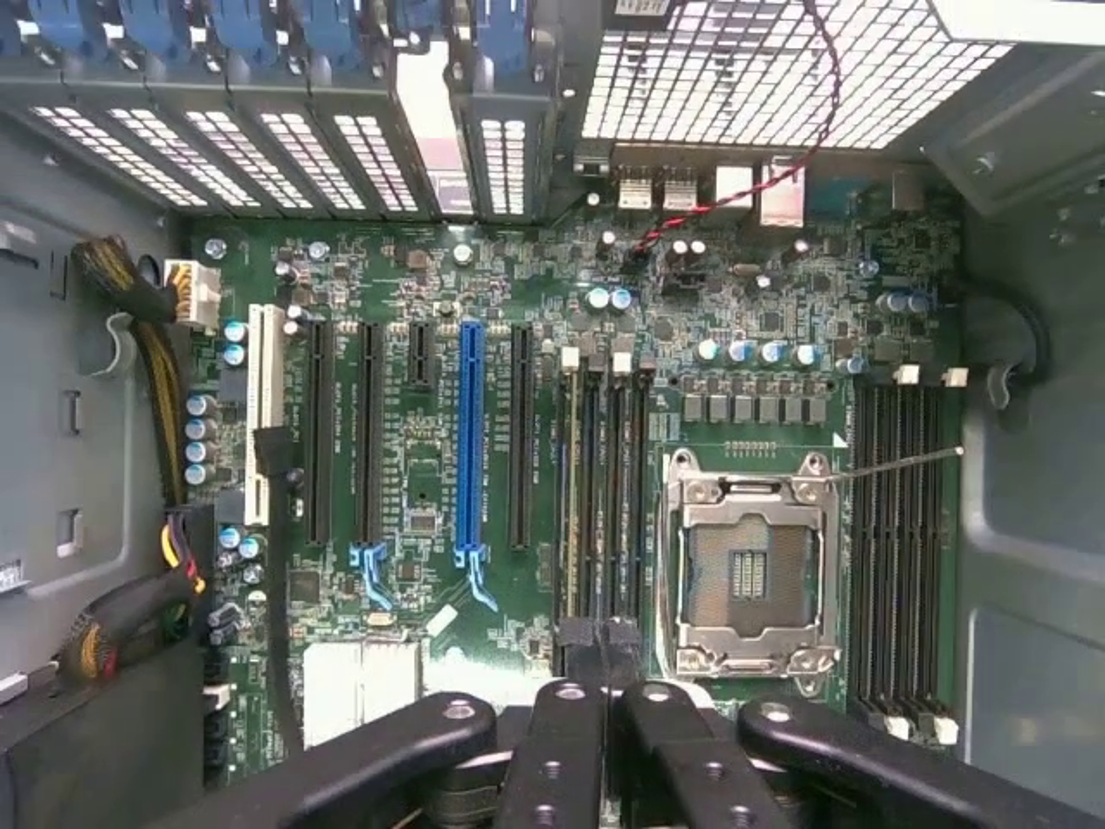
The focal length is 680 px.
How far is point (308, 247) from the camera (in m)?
0.279
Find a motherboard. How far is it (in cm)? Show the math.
Pixel: (555, 423)
Endpoints: (197, 499), (910, 456)
Size in pixels = sqrt((910 - 197)^2 + (499 - 456)^2) = 714 px
Actual size ≈ 29.8 cm
Depth = focal length * actual size / size in pixels = 680 * 29.8 / 714 = 28.4 cm
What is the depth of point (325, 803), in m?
0.079
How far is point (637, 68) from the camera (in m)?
0.193
